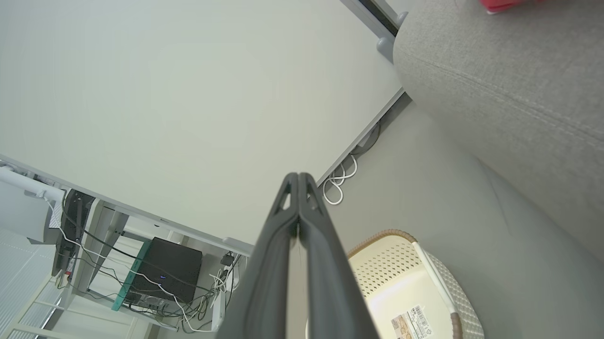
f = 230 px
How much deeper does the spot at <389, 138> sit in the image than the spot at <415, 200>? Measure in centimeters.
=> 18.9 cm
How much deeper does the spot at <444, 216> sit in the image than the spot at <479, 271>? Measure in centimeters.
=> 10.1 cm
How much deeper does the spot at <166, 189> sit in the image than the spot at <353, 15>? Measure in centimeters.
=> 22.8 cm
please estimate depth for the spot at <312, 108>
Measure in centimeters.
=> 72.7 cm
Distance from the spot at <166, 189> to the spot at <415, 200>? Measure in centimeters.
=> 82.0 cm
